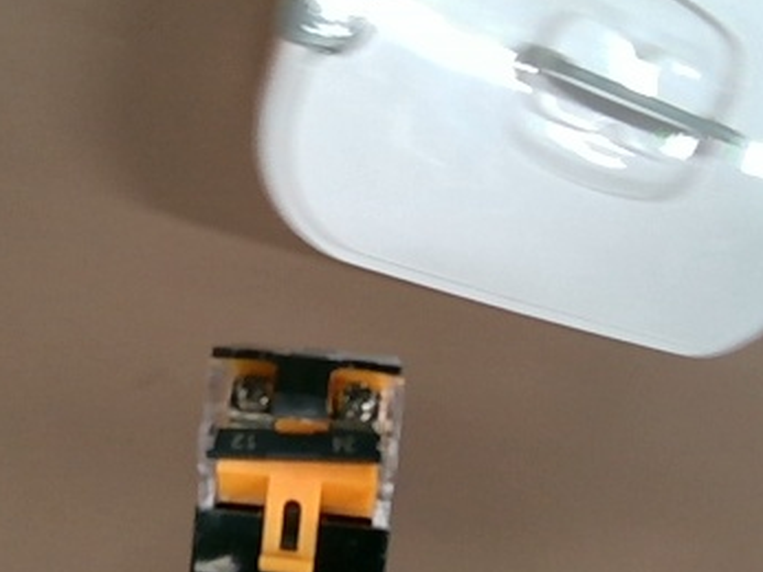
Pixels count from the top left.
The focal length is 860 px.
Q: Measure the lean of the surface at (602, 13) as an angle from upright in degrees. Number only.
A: 89
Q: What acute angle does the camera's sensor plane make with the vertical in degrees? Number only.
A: 65
